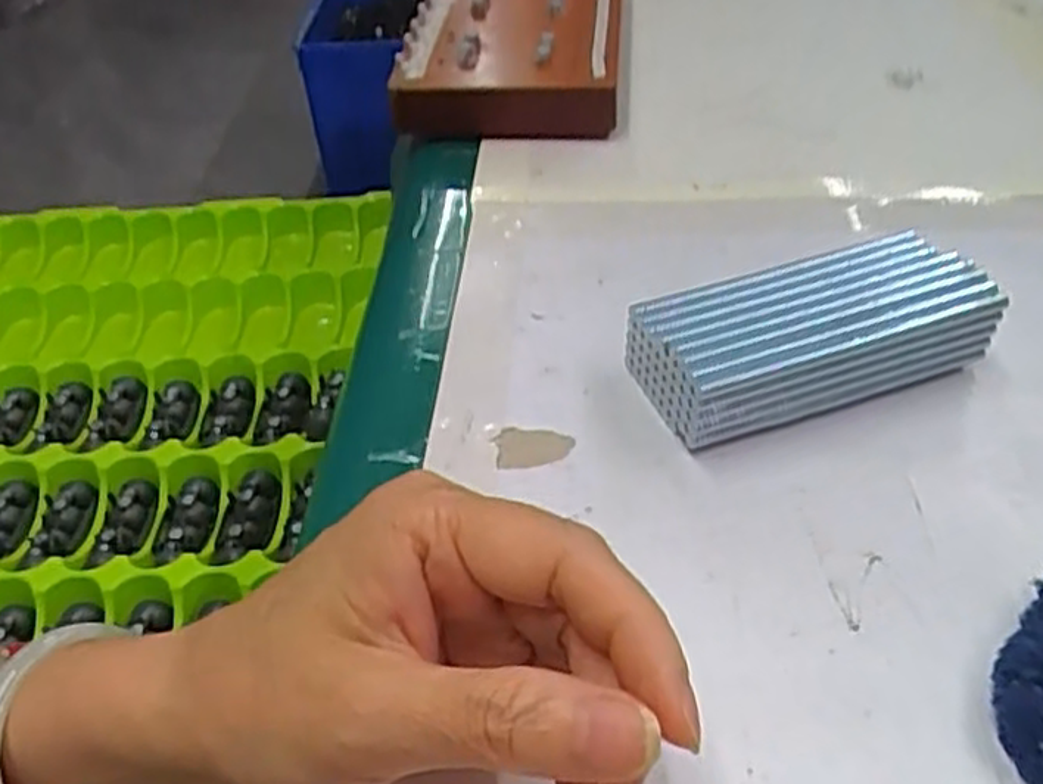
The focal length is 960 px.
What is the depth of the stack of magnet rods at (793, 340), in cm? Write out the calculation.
Opposite edges: (638, 385), (999, 287)
Physical size: about 13.3 cm
Size in pixels = sqrt((999 - 638)^2 + (385 - 287)^2) = 374 px
Distance = focal length * physical size / size in pixels = 960 * 13.3 / 374 = 34.1 cm
